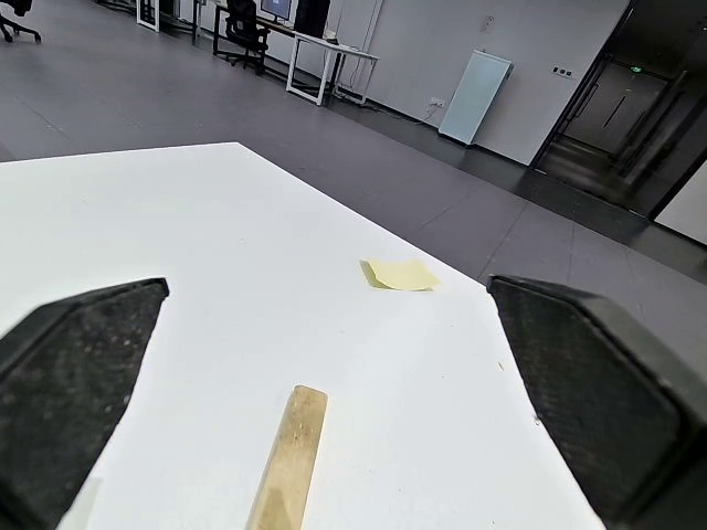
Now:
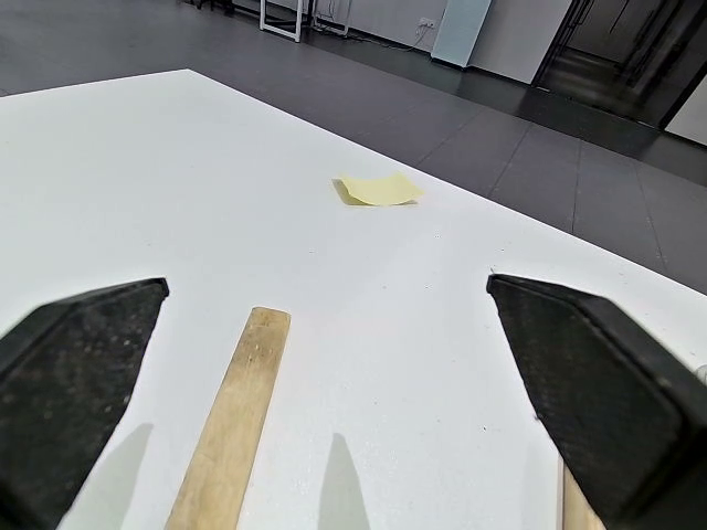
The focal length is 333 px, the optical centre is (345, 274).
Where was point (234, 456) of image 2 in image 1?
out of view
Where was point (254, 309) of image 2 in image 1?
[297, 387]
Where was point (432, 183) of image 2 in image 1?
[445, 270]
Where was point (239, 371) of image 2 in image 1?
[286, 448]
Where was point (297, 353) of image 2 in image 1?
[333, 434]
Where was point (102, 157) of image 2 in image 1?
[165, 225]
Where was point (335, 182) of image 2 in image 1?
[362, 263]
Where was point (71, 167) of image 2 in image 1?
[139, 233]
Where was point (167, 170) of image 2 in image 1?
[220, 242]
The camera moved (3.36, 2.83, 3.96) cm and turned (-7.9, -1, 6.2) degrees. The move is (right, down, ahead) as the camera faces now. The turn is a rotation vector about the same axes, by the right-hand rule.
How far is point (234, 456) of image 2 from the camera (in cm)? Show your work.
Same point in image 1: out of view, so can't triangulate
Depth by eye ≈ 14.5 cm
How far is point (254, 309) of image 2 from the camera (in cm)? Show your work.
Same point in image 1: (297, 387)
Lens distortion: small
Corrected for the turn = (297, 387) rotated by (7.9, 1, -6.2) degrees = (314, 342)
Disparity in x = 314 − 254 = 60 px
Pixels from centre = 314 − 345 = -31 px
Depth = (focal length × move right − pixels from centre × move ahead) ÷ disparity = (333 × 3.36 − (-31) × 3.96) ÷ 60 = (1118.88 − (-122.76)) ÷ 60 = 1241.64 ÷ 60 = 20.7 cm
